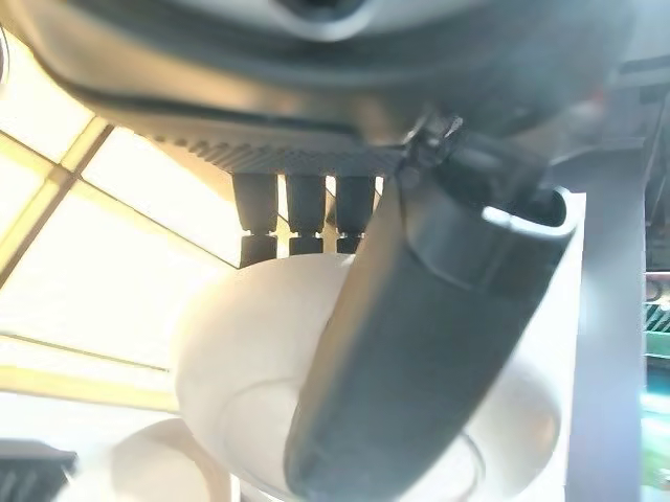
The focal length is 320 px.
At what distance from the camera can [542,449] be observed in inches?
4.41

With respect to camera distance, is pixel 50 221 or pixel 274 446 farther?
pixel 50 221

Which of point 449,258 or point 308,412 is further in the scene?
point 308,412

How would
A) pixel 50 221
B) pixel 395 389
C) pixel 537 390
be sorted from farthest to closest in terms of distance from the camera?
pixel 50 221
pixel 537 390
pixel 395 389

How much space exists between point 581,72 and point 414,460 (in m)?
0.086

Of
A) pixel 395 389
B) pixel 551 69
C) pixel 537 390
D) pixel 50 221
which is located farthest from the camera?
pixel 50 221

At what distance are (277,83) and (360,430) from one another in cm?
7.3

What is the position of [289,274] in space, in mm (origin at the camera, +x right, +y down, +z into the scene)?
(-18, 3, 98)

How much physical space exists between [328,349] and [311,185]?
0.212 feet

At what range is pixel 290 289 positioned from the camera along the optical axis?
96 millimetres

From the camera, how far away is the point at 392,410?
72 millimetres

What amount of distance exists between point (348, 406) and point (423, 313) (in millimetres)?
31

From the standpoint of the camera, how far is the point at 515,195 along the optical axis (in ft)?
0.183

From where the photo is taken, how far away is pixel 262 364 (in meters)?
0.098

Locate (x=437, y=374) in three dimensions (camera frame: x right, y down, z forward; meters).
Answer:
(0.018, 0.023, 0.066)

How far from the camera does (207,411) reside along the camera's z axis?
11.2 centimetres

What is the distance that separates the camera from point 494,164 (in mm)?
55

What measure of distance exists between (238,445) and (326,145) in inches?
4.30

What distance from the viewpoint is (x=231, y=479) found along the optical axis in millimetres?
289

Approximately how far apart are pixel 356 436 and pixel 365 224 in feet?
0.269

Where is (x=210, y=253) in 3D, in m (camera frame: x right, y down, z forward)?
(-0.320, -0.028, 0.742)

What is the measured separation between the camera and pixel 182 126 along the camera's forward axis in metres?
0.054

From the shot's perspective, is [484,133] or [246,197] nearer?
[484,133]
